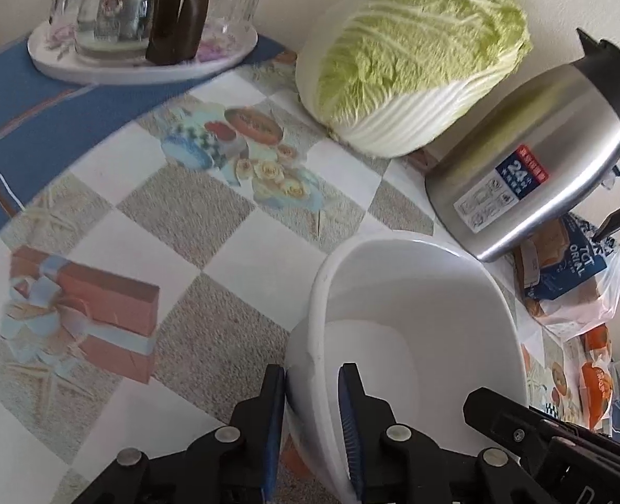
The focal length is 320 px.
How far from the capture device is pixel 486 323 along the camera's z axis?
13.6 cm

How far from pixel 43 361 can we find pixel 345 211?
218 millimetres

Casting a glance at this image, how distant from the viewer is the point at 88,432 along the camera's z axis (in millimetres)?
100

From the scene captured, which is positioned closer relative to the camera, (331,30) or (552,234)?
(331,30)

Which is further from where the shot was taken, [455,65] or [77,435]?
[455,65]

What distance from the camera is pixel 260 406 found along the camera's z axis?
0.285ft

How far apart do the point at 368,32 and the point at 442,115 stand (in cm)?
8.8

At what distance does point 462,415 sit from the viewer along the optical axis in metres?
0.132

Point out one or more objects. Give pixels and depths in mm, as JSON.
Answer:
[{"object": "napa cabbage", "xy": [413, 51], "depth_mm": 185}, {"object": "steel thermos jug", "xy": [545, 151], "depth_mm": 211}, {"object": "plain white bowl", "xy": [413, 318], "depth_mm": 160}]

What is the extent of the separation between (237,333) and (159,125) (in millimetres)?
162

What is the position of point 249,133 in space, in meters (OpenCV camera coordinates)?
(-0.048, -0.095, 0.241)

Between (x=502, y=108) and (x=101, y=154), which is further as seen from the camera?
(x=502, y=108)

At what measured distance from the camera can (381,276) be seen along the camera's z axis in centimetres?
13.8

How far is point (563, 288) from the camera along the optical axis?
0.260m

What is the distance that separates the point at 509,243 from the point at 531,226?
3.2cm

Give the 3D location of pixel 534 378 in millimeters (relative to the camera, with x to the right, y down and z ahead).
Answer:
(236, 123, 254)

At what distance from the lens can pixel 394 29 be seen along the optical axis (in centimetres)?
17.9

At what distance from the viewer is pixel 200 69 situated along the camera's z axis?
248 millimetres
